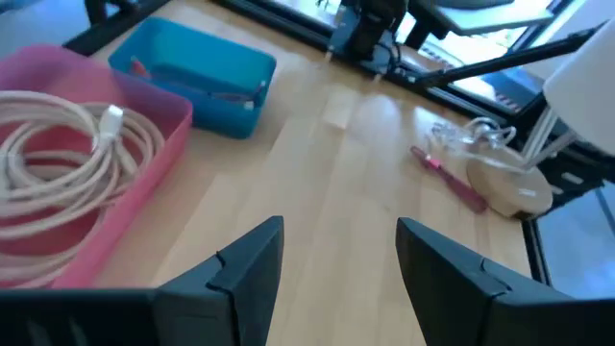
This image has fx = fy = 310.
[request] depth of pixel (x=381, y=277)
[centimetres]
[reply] 37.8cm
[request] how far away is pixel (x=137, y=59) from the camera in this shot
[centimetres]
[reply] 40.5cm
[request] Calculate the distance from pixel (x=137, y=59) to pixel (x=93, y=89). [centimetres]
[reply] 6.9cm
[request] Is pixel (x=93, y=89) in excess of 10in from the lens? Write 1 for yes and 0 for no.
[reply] 1
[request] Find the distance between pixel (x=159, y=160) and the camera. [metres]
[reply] 0.325m
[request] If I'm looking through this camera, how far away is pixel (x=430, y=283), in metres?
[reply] 0.081m
